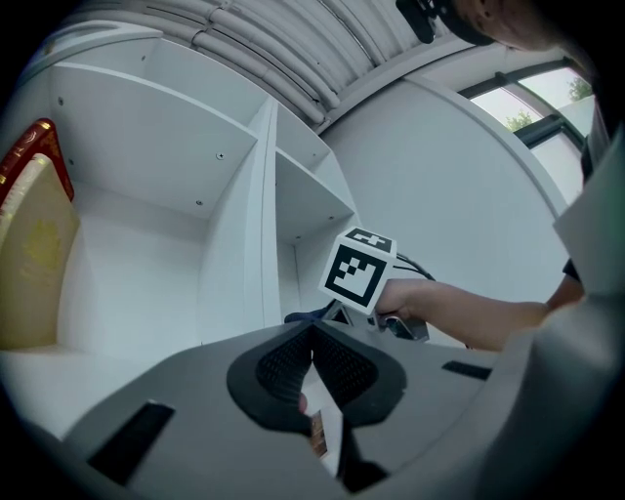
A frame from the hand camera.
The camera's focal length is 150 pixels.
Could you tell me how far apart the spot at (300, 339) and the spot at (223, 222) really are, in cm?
18.1 cm
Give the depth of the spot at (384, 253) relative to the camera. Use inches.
5.2 in
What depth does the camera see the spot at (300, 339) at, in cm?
8.6 cm
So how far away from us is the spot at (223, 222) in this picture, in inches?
7.3 in
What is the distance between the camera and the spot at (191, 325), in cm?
21.4 cm
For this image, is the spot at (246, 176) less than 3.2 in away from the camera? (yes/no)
no
